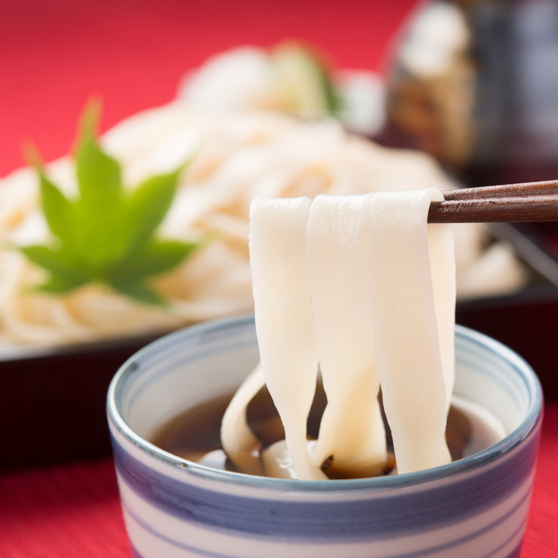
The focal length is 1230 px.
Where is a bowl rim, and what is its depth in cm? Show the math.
Position in the image: (321, 484)
Endpoints: (109, 417), (532, 427)
Size in the image = sqrt((532 - 109)^2 + (427 - 417)^2) = 423 px
True size ≈ 7.1 cm
Depth = focal length * true size / size in the image = 1230 * 7.1 / 423 = 20.6 cm
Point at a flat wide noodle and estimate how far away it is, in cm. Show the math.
Position in the image: (412, 324)
Endpoints: (403, 192), (421, 467)
Size in the image = sqrt((421 - 403)^2 + (467 - 192)^2) = 276 px
True size ≈ 4.9 cm
Depth = focal length * true size / size in the image = 1230 * 4.9 / 276 = 21.8 cm
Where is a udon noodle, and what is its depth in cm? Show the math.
Position in the image: (351, 331)
Endpoints: (342, 469), (360, 197)
Size in the image = sqrt((360 - 342)^2 + (469 - 197)^2) = 273 px
True size ≈ 5.0 cm
Depth = focal length * true size / size in the image = 1230 * 5.0 / 273 = 22.5 cm
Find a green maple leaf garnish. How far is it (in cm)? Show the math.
Position in the image: (105, 225)
Endpoints: (83, 111), (139, 301)
Size in the image = sqrt((139 - 83)^2 + (301 - 111)^2) = 198 px
True size ≈ 5.7 cm
Depth = focal length * true size / size in the image = 1230 * 5.7 / 198 = 35.4 cm
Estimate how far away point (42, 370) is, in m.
0.306
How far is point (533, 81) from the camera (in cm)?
44.9
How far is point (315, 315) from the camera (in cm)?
22.6
